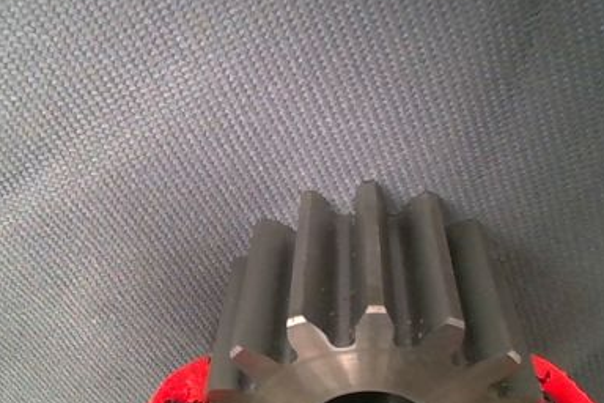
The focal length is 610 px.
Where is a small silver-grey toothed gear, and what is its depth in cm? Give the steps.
Position in the image: (370, 361)
Opposite edges: (215, 343), (526, 352)
Size in pixels = √((526 − 215)² + (352 − 343)²) = 311 px
True size ≈ 4.0 cm
Distance = focal length × true size ÷ size in pixels = 610 × 4.0 ÷ 311 = 7.8 cm
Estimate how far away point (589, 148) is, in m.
0.079
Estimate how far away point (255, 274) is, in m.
0.083
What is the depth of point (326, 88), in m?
0.076
